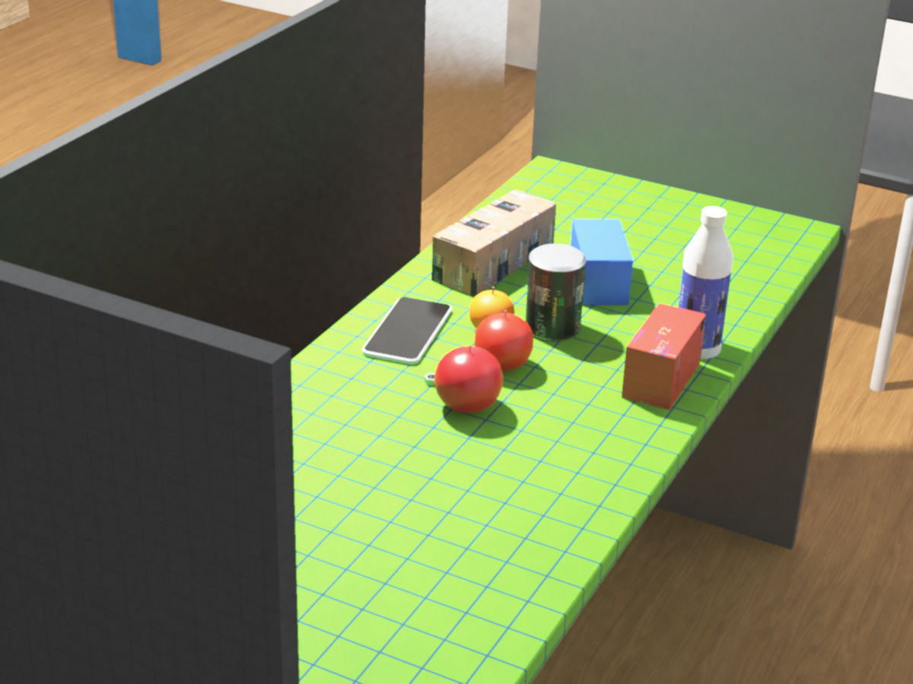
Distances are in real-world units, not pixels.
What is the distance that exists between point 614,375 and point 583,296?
18.4 centimetres

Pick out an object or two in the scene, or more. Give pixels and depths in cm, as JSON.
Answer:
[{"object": "bottle", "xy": [708, 277], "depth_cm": 198.4}, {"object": "can", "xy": [555, 292], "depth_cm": 203.0}]

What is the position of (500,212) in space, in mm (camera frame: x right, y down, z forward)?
(62, -184, 2240)

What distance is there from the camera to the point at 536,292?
2.042 meters

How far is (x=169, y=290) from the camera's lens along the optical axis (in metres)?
2.120

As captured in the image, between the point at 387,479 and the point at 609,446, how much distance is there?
0.270 m

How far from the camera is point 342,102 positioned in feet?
7.916

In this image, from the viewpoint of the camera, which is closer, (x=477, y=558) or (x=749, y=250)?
(x=477, y=558)

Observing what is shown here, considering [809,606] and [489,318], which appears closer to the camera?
[489,318]

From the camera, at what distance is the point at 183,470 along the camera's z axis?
0.970 metres

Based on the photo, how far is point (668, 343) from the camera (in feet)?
6.330

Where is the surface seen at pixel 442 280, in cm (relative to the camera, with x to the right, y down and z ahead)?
(-2.0, -8.5, 219.3)

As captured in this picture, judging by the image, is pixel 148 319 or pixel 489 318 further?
pixel 489 318

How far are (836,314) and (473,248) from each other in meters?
1.518

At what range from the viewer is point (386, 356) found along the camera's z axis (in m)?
2.013

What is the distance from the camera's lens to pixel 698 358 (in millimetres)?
2018

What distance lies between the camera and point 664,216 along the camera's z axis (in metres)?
2.408

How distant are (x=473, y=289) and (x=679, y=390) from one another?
0.351m
